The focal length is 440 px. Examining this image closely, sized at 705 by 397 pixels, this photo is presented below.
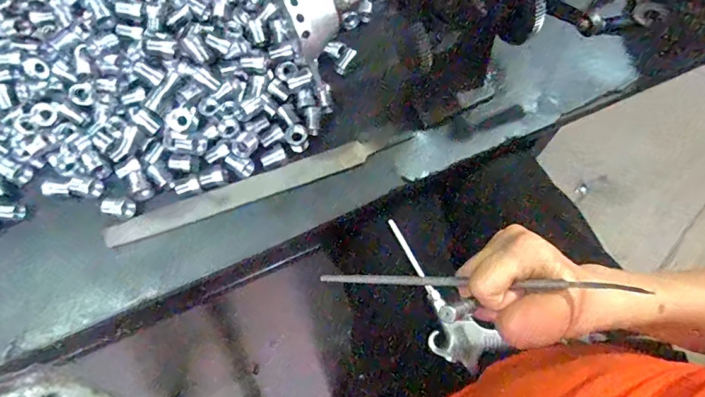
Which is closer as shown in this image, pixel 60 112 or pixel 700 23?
pixel 60 112

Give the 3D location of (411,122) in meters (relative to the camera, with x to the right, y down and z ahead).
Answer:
(0.061, -0.077, 0.445)

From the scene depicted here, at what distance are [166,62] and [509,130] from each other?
13.71 inches

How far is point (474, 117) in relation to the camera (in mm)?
446

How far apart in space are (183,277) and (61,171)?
0.499ft

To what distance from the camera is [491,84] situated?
1.453 feet

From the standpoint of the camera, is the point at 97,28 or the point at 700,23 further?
the point at 700,23

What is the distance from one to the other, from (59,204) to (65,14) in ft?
0.612

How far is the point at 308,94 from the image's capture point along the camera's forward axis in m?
0.438

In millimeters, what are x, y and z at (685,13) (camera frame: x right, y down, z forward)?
(360, -200, 464)

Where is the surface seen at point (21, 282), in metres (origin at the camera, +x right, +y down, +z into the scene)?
(-0.301, 0.076, 0.405)

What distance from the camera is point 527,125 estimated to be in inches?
17.70

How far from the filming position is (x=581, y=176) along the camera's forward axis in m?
1.049

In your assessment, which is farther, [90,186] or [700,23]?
[700,23]

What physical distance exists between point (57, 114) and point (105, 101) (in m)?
0.046

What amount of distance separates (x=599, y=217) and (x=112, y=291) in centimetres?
109.8

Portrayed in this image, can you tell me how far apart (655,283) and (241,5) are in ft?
1.474

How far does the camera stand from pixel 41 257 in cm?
41.0

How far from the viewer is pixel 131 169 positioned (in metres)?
0.417

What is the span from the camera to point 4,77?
0.434 meters

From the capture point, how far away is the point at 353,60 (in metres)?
0.453
